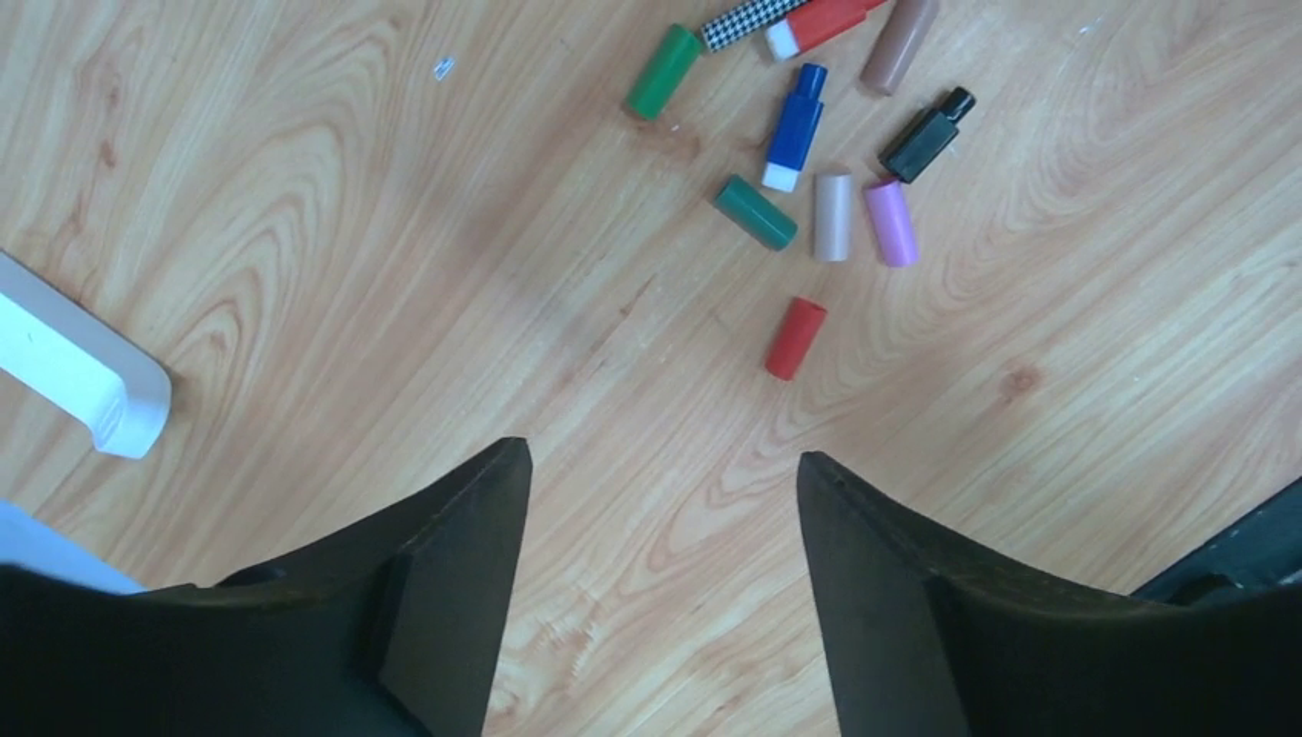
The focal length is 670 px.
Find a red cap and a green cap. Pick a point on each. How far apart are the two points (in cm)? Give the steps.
Red cap: pixel (806, 315), depth ≈ 24.6 cm
Green cap: pixel (739, 200), depth ≈ 23.3 cm
Difference in the image plane ≈ 4.7 cm
Depth difference = 24.6 − 23.3 = 1.3 cm
Distance = √(difference in the image plane² + depth difference²) = √(4.7² + 1.3²) = 4.9 cm
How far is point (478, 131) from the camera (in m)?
0.239
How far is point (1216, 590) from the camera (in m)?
0.279
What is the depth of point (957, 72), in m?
0.225
